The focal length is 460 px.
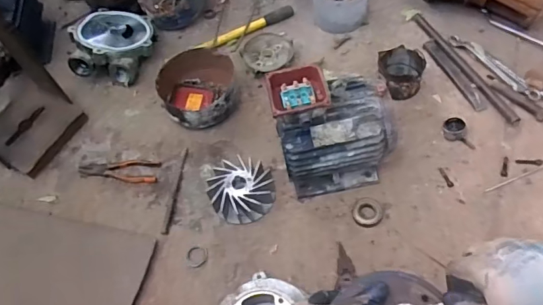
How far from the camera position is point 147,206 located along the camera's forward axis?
3.230 feet

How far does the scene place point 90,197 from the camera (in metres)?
1.00

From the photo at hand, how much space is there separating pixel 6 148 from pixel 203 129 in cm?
45.4

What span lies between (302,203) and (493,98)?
492mm

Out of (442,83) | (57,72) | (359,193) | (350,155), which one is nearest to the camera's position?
(350,155)

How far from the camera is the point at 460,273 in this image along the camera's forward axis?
45.4 centimetres

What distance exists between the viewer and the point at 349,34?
121.8 centimetres

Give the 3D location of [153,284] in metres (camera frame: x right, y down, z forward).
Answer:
(-0.228, 0.254, 0.881)

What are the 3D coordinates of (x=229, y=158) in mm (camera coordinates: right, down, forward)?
(-96, 13, 1040)

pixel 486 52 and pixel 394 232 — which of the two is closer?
pixel 394 232

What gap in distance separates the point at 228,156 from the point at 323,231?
0.28m

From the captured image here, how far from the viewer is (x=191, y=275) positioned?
0.88 m

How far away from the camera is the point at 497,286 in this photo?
1.340ft

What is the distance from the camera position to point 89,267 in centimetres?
88.7

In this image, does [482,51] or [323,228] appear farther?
[482,51]

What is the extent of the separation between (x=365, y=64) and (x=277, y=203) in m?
0.44

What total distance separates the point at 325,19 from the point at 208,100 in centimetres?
37.2

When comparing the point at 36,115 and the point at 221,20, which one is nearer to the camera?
the point at 36,115

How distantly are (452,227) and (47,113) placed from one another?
0.96m

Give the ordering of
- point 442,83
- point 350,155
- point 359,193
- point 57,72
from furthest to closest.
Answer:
point 57,72, point 442,83, point 359,193, point 350,155

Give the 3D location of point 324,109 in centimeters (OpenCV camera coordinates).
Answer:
(9.4, -7.6, 82.0)

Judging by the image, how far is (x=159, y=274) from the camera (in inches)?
35.03

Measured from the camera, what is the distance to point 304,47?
1194mm
